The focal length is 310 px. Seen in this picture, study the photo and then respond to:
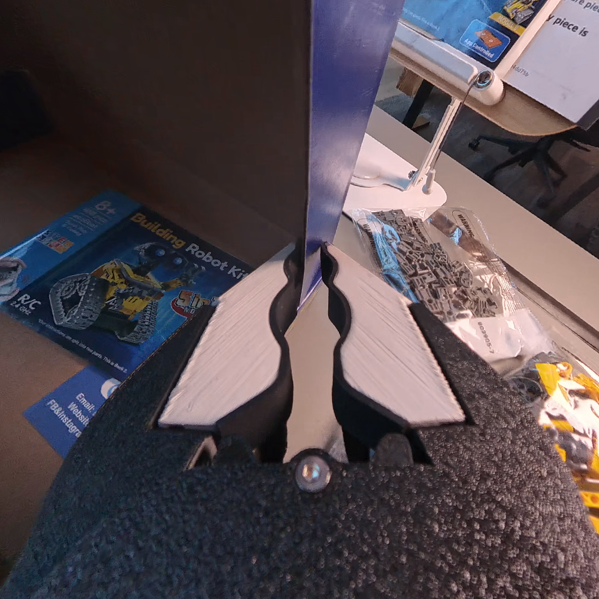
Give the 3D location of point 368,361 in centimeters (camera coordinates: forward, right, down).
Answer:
(7.8, 1.8, 1.5)

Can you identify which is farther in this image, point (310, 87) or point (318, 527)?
point (310, 87)

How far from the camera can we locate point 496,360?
11.00 inches

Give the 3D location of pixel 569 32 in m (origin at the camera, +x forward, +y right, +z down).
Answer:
(0.180, 0.179, -0.176)

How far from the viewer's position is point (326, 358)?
24.9 centimetres

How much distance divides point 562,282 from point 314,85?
0.434 m

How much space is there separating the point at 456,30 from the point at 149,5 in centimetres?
21.0

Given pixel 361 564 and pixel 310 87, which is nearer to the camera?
pixel 361 564

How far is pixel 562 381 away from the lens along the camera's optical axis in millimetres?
237

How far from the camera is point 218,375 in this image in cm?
7.6

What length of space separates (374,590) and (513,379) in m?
0.267

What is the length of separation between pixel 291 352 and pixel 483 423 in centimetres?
18.7

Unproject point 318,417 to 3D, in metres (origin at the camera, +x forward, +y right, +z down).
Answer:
(0.224, 0.015, 0.082)

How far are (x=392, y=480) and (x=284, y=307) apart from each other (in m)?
0.060

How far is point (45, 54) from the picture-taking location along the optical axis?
211 millimetres

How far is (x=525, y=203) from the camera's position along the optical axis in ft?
5.872

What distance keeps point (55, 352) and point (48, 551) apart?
7.88 inches

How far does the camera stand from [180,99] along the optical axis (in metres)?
0.175

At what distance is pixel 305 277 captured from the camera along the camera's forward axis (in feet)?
0.467

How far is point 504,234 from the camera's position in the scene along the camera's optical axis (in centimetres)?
38.9
